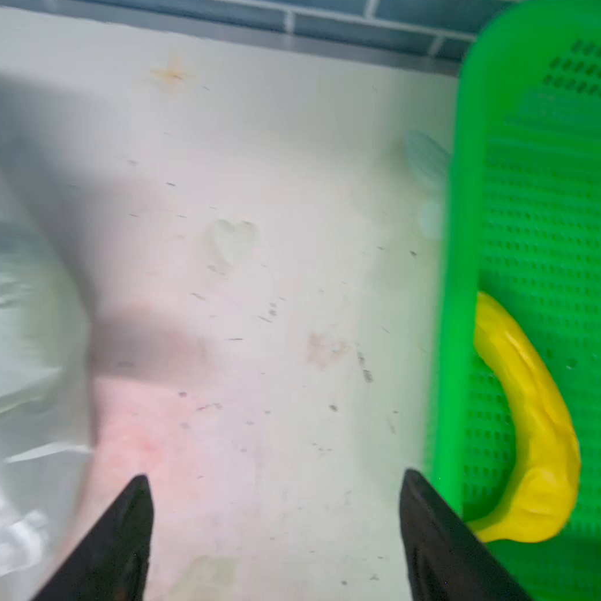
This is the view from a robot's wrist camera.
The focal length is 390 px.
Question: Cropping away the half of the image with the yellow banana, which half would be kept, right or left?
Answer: Left.

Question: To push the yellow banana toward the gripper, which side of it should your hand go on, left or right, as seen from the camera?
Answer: Right.

